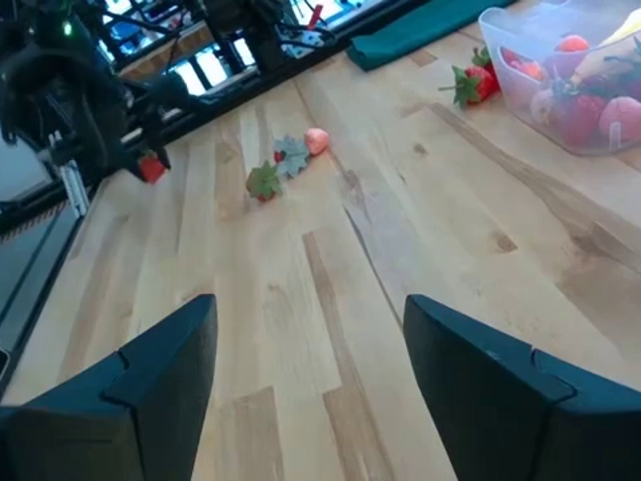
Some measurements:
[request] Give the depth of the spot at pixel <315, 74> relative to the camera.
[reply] 671 mm
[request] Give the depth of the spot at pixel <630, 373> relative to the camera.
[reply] 205 mm
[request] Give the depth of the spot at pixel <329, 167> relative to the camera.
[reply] 446 mm
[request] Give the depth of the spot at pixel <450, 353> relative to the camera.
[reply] 87 mm
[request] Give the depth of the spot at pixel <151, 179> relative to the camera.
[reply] 553 mm
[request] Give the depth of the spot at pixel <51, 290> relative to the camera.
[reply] 502 mm
